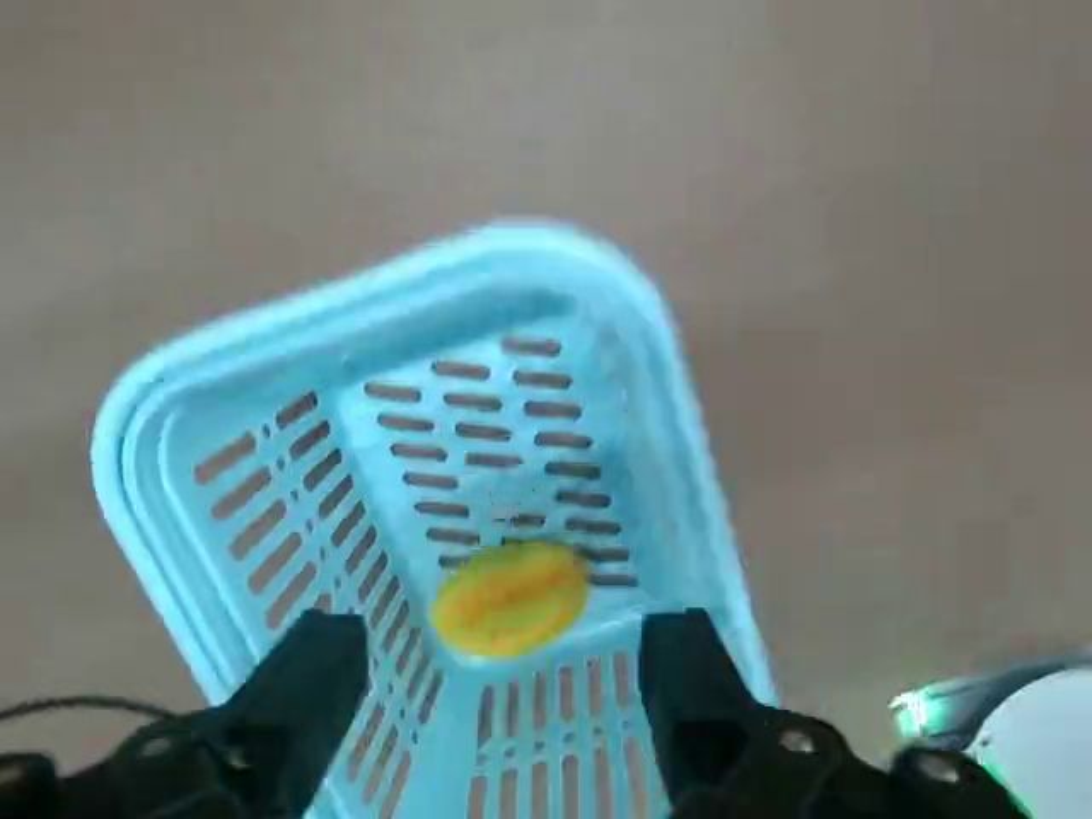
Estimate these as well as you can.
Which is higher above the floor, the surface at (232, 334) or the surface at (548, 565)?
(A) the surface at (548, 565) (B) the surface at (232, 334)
(B)
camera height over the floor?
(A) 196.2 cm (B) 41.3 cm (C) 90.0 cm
(B)
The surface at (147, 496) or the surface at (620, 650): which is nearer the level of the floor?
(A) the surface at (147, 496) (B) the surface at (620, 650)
(B)
